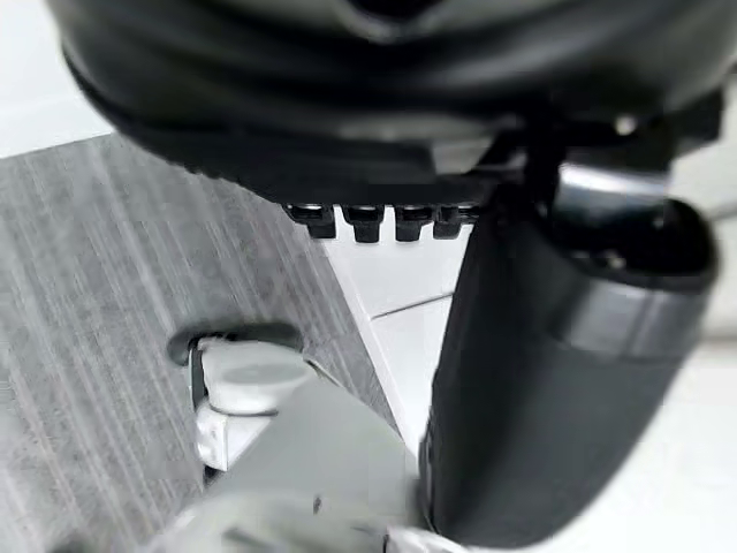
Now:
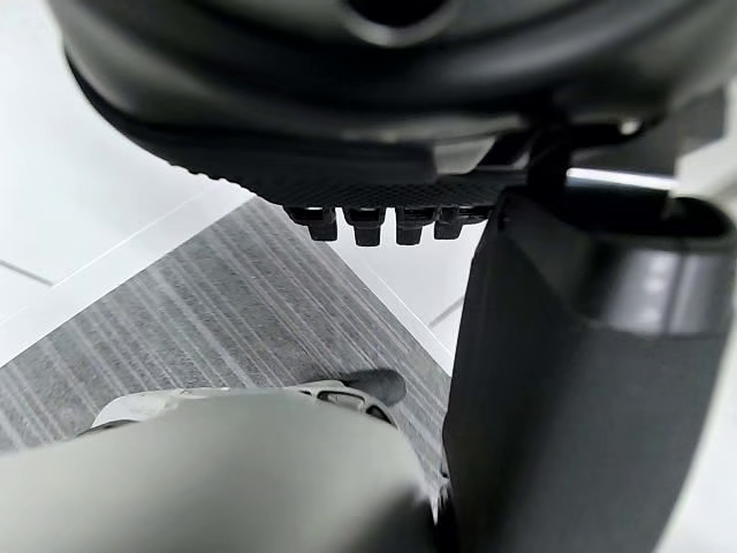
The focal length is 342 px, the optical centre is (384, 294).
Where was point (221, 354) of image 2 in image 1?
[133, 261]
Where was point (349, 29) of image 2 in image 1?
moved
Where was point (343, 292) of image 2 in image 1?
[296, 243]
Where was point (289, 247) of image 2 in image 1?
hidden
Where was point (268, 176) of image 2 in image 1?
on the gripper
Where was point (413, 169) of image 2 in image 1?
on the gripper
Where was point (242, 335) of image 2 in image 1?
[165, 249]
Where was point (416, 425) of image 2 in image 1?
hidden
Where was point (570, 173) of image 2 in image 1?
moved
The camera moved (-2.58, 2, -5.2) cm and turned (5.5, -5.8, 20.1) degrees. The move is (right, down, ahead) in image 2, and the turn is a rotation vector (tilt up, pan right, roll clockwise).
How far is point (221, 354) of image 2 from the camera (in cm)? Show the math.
In image 1: (133, 261)
Lens distortion: small
Corrected for the turn = (133, 261) rotated by (-5.5, 5.8, -20.1) degrees = (190, 372)
Disparity in x = 190 - 221 = -31 px
Pixels from centre = 190 - 384 = -194 px
Depth = (focal length * move right - pixels from centre * move ahead) / disparity = (342 * (-2.58) - (-194) * (-5.2)) / (-31) = (-882.36 - 1008.8) / (-31) = -1891.16 / (-31) = 61.0 cm
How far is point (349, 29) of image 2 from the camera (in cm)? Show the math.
In image 1: it moved, so can't triangulate
Depth ≈ 4.3 cm
